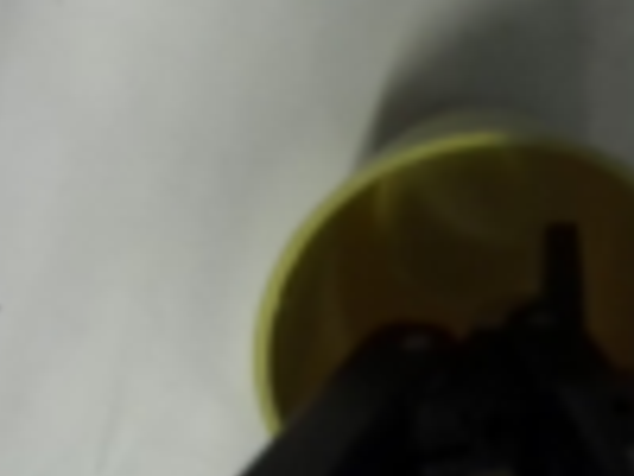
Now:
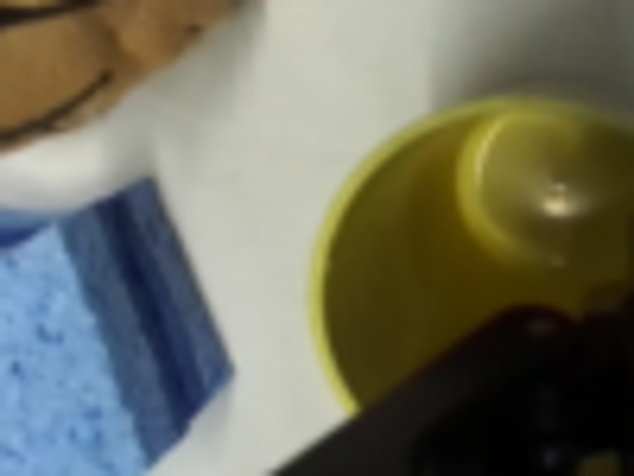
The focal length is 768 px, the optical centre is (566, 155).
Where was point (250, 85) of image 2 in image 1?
out of view
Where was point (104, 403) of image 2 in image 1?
out of view
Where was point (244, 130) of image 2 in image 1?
out of view
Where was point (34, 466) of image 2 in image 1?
out of view
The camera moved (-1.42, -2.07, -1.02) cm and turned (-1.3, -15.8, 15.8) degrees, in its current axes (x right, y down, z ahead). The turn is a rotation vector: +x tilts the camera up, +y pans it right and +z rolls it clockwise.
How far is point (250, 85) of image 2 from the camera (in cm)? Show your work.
In image 1: out of view, so can't triangulate
Depth by eye ≈ 21.3 cm
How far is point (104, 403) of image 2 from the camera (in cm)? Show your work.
In image 1: out of view, so can't triangulate
Depth by eye ≈ 19.4 cm
